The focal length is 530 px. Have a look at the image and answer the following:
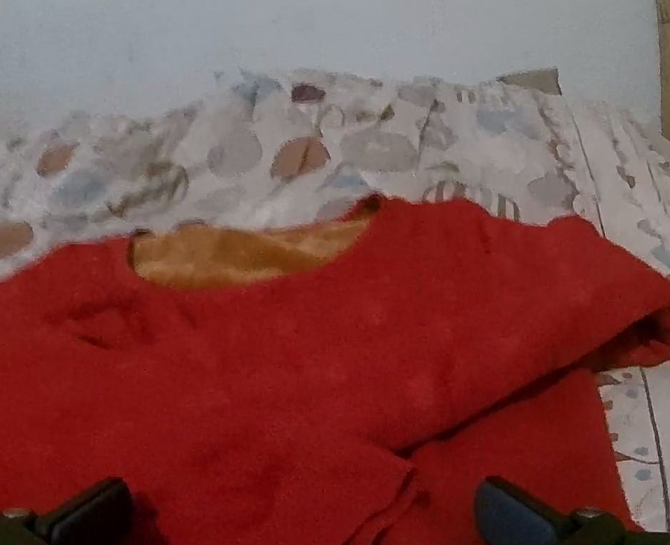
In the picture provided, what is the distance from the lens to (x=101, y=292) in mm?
302

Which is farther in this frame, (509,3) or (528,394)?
(509,3)

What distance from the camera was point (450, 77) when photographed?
131.9cm

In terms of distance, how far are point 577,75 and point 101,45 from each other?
133.7 centimetres

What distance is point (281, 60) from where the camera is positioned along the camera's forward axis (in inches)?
53.69

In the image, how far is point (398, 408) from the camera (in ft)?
0.577

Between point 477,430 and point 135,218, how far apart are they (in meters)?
0.403

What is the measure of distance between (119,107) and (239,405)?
1.521m

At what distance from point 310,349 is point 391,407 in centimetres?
6.1

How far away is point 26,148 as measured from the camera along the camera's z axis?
0.609 m

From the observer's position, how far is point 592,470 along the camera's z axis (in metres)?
0.153

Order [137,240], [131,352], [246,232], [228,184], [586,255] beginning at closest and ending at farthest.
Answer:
[131,352], [586,255], [246,232], [137,240], [228,184]

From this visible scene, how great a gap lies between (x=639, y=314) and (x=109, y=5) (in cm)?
160.2

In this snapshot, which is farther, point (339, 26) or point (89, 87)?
point (89, 87)

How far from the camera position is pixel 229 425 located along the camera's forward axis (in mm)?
172

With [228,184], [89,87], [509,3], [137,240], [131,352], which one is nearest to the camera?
[131,352]

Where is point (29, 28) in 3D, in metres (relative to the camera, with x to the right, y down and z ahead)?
(-0.947, -0.827, 1.375)

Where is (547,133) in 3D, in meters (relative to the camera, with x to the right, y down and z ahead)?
(0.220, -0.150, 0.512)

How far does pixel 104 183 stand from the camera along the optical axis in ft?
1.743

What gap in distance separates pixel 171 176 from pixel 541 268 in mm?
387

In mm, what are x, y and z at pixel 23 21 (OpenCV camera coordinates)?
(-969, -855, 1368)

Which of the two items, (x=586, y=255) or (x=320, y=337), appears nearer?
(x=320, y=337)

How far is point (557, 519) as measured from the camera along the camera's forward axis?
0.093 m
